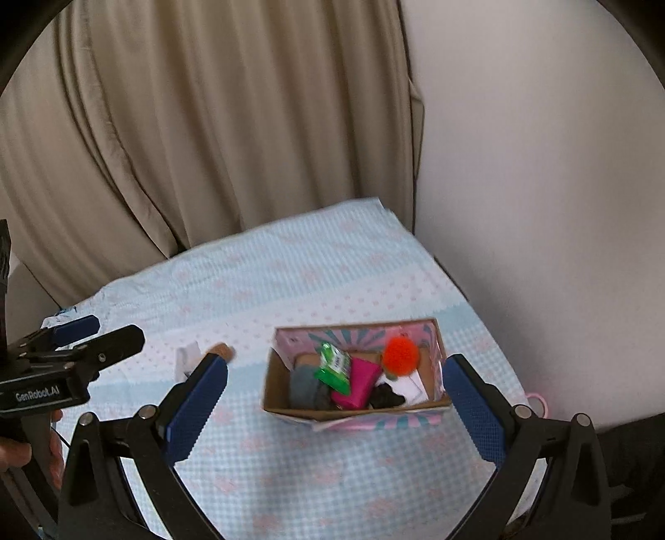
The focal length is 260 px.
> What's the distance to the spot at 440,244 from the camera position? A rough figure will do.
35 inches
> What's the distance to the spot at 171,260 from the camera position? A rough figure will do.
34 inches
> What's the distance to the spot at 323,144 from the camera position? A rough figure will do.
33 inches
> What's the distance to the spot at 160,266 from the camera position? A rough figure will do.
34 inches
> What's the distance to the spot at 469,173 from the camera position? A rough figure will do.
24 inches
